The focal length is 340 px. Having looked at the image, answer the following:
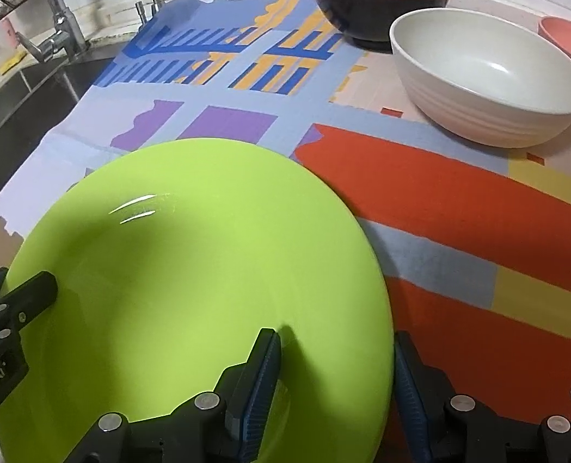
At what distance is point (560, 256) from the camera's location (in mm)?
127

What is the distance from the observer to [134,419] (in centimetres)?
12.0

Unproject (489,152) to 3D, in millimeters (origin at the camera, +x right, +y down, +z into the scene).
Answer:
(120, -50, 171)

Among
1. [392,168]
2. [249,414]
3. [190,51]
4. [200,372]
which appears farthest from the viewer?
[190,51]

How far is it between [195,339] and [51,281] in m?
0.098

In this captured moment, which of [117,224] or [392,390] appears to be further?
[117,224]

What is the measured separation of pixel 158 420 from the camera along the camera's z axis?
7.5 centimetres

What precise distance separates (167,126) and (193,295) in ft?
0.469

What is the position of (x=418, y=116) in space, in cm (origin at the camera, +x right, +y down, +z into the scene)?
(8.3, -7.6, 19.6)

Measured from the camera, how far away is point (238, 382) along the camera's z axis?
8.7 cm

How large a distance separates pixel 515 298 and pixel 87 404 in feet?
0.677

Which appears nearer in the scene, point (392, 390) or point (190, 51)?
point (392, 390)

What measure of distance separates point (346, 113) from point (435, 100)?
6.6cm

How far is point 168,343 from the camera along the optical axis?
13.8cm

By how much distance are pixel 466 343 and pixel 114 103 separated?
1.106ft

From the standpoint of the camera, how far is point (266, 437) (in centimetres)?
10.2

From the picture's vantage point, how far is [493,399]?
0.331 feet

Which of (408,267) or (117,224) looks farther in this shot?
(117,224)

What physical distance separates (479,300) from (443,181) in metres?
0.069

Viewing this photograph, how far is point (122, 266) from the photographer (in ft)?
0.534

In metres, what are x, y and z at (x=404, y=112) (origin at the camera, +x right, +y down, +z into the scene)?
(0.075, -0.079, 0.199)

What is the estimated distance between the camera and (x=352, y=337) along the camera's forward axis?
10.8 cm

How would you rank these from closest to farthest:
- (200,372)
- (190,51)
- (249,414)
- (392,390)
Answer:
1. (249,414)
2. (392,390)
3. (200,372)
4. (190,51)
